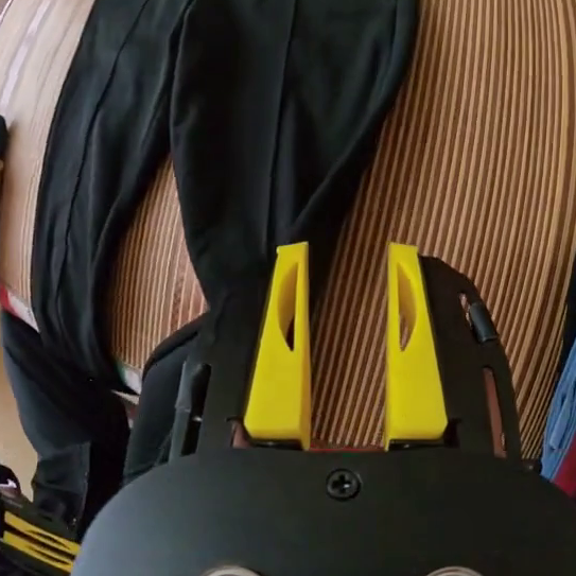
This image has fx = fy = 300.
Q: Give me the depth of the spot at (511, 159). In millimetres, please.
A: 197
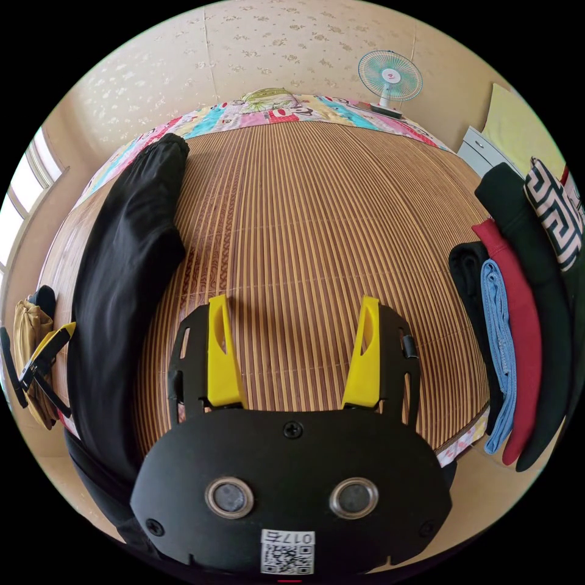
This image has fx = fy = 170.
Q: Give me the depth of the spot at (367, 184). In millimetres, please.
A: 264
